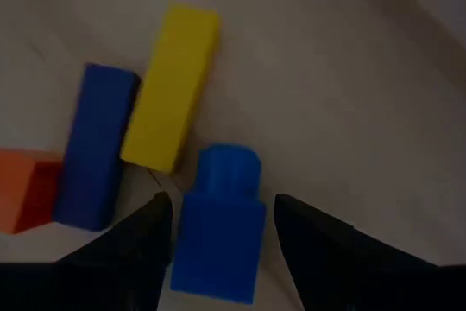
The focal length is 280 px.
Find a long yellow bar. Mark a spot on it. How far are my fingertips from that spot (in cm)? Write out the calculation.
Where the fingertips would meet: pixel (230, 206), depth ≈ 11.0 cm
Long yellow bar: pixel (161, 117), depth ≈ 12.3 cm
Ahead = object depth − fingertip depth = 12.3 − 11.0 = 1.3 cm
Right of the fingertips ≈ -2.9 cm
Down from the fingertips ≈ -3.7 cm
Distance = √(ahead² + right² + down²) = √(1.3² + (-2.9)² + (-3.7)²) = 4.9 cm
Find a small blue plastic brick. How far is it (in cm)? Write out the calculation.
Pixel: (92, 162)
Edges: (80, 227), (112, 68)
Apparent span = √((112 − 80)² + (227 − 68)²) = 162 px
Actual span ≈ 7.4 cm
Distance = focal length × actual span ÷ apparent span = 280 × 7.4 ÷ 162 = 12.8 cm
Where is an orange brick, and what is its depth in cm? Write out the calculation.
Pixel: (15, 197)
Edges: (8, 232), (25, 151)
Apparent span = √((25 − 8)² + (232 − 151)²) = 83 px
Actual span ≈ 3.3 cm
Distance = focal length × actual span ÷ apparent span = 280 × 3.3 ÷ 83 = 11.1 cm
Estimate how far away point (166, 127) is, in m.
0.123
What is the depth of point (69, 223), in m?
0.127
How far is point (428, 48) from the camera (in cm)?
12.9
